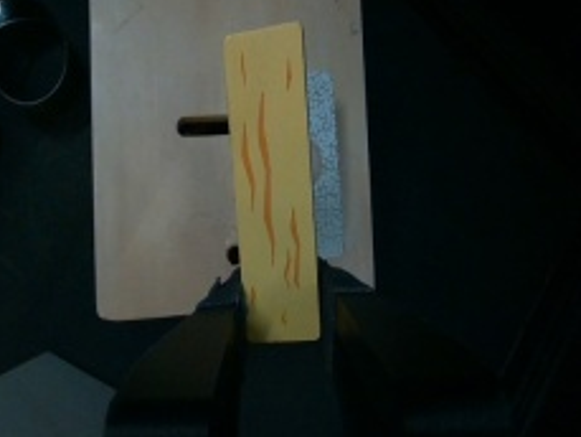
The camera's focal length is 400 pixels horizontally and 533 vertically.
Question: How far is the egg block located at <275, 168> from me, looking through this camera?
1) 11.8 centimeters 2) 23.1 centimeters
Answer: 1

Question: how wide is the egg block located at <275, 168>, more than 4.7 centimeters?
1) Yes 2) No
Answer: 2

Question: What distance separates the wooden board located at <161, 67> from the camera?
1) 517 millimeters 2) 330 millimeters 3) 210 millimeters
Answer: 3

